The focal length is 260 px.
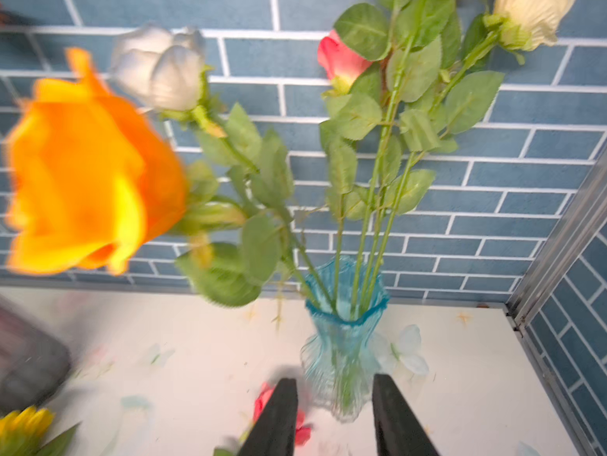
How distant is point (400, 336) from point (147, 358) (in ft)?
1.337

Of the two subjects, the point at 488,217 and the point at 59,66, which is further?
the point at 488,217

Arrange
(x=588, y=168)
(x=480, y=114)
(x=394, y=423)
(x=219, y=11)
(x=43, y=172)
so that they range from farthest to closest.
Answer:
1. (x=588, y=168)
2. (x=219, y=11)
3. (x=480, y=114)
4. (x=43, y=172)
5. (x=394, y=423)

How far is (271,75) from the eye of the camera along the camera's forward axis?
32.3 centimetres

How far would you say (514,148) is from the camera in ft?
1.079

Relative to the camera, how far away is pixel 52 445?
0.342m

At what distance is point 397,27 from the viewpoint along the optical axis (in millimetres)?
216

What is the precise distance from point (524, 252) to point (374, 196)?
35.8 centimetres

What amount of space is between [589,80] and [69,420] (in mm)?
755

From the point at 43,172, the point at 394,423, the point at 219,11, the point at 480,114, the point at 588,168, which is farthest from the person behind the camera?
the point at 588,168

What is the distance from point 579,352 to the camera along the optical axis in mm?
360

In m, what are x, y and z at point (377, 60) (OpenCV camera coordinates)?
(0.067, -0.137, 0.232)

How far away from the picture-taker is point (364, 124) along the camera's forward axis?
0.762 feet

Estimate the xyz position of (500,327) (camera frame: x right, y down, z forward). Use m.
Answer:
(0.349, 0.164, 0.429)

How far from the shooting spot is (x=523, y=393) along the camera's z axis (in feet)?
1.139

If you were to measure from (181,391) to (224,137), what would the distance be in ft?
1.148

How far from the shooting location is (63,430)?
0.362 metres

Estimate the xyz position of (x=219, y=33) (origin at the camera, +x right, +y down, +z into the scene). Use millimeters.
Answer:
(-89, -199, 307)

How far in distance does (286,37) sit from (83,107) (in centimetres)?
26.3

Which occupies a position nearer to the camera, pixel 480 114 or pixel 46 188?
pixel 46 188

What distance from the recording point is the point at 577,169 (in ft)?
1.098

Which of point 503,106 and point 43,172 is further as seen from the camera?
point 503,106

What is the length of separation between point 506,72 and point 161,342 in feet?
1.964
